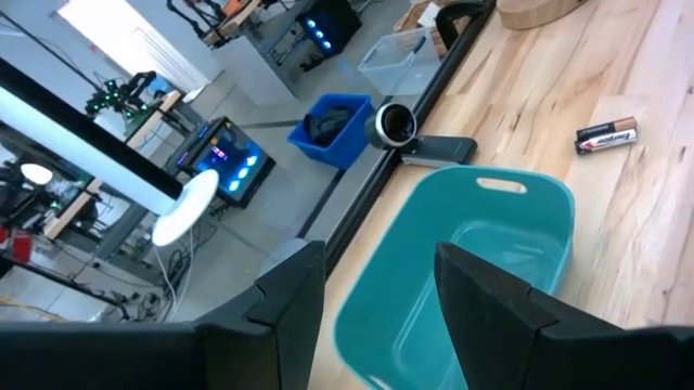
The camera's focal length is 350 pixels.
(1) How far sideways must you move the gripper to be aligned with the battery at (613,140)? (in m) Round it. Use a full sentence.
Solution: Laterally, the battery at (613,140) lies away from the gripper tips by 0.24 m to the right.
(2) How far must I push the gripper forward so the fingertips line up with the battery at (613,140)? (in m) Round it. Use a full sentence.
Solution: The approach depth from the fingertips to the battery at (613,140) is about 0.24 m.
